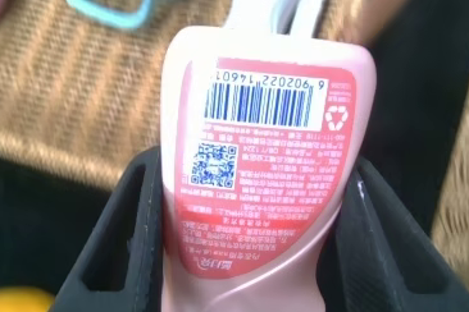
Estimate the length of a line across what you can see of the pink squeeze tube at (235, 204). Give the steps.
True size ≈ 4.3 cm
Endpoints: (165, 196), (335, 216)
Apparent size = sqrt((335 - 165)^2 + (216 - 196)^2) = 171 px
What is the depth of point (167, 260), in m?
0.110
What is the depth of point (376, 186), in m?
0.100
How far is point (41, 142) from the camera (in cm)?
27.1
